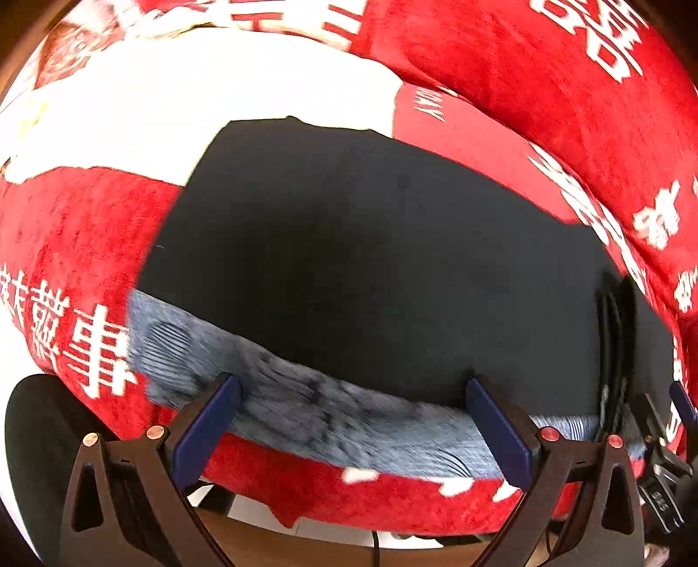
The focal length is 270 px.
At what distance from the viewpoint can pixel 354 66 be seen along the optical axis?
264 millimetres

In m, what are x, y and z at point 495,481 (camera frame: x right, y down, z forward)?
(0.095, 0.121, 0.126)

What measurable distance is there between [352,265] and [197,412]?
8.8cm

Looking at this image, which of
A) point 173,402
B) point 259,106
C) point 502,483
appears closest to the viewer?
point 173,402

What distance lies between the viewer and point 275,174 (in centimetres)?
13.2

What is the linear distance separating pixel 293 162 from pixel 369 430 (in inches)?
5.56

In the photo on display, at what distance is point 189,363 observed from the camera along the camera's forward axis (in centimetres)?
9.9

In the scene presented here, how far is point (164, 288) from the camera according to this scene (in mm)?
103

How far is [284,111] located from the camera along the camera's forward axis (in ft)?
0.613

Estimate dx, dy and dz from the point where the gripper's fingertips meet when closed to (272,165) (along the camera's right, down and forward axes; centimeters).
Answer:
(-4.3, -10.7, 0.3)

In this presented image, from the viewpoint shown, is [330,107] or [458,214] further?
[330,107]

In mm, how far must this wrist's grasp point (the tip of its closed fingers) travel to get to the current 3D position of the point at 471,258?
85

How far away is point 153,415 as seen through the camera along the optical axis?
108mm

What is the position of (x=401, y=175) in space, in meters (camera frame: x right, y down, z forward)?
(0.030, -0.069, 0.142)

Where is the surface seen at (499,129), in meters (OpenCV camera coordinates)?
(0.219, -0.244, 0.295)

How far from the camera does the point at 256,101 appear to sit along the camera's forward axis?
184 mm

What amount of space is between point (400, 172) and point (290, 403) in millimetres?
133

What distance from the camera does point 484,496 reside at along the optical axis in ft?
0.407

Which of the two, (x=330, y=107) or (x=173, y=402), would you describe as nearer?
(x=173, y=402)

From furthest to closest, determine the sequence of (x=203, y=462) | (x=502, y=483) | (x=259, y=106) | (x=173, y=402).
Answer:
1. (x=259, y=106)
2. (x=502, y=483)
3. (x=173, y=402)
4. (x=203, y=462)

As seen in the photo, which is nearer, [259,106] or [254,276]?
[254,276]

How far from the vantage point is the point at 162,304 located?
10.0 cm

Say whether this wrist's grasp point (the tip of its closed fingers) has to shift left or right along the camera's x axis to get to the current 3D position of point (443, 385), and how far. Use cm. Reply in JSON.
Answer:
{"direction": "right", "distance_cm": 4.2}

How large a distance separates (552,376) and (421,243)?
113 mm

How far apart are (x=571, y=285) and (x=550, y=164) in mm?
305

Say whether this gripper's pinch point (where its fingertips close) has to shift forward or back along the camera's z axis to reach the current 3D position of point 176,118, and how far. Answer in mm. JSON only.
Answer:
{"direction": "forward", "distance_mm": 25}

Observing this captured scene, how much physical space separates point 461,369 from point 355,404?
52 millimetres
